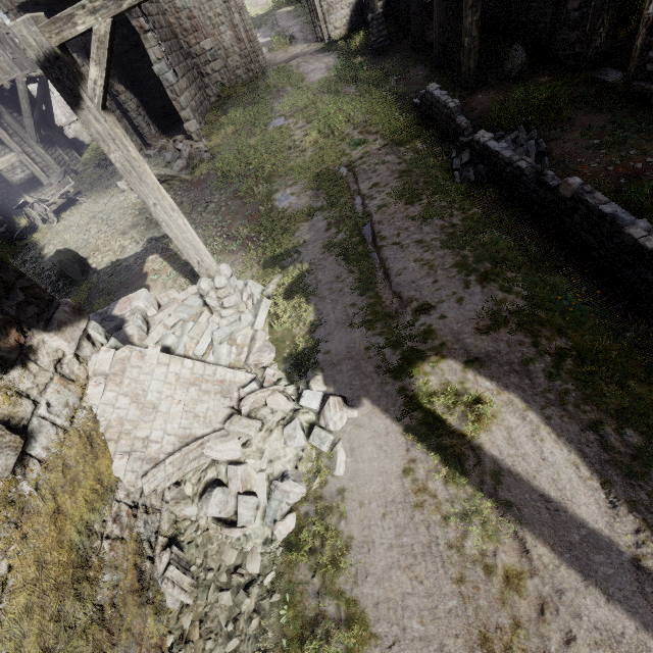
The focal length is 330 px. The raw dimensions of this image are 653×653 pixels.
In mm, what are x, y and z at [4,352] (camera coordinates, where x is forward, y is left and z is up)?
(3373, 3326, -269)

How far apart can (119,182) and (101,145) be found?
1244 cm

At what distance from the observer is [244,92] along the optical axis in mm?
16641

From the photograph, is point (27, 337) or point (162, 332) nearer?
point (27, 337)

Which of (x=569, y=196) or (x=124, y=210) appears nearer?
(x=569, y=196)

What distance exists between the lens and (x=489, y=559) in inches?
127

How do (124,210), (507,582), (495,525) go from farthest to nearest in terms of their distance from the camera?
(124,210)
(495,525)
(507,582)

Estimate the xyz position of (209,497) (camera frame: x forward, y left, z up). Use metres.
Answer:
(4.30, 1.54, -2.25)

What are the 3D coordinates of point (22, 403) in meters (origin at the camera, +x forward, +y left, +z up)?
(3.35, 3.11, -0.79)

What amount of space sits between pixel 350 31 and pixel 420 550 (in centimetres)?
2212

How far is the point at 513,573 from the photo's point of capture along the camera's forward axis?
3.12 meters

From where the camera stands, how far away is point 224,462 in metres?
4.63

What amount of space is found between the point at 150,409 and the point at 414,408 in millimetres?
3607

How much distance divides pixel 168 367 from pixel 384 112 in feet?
32.6

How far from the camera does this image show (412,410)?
14.4ft

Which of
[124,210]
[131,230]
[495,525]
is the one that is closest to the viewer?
[495,525]

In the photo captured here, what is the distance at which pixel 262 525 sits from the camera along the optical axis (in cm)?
420

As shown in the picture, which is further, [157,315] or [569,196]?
[157,315]

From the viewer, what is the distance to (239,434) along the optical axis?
468 cm

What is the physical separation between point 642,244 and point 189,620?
23.3 ft

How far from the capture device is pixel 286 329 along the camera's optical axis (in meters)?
6.15

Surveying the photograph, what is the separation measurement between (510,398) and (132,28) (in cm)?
2204

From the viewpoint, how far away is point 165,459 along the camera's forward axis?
4324 mm
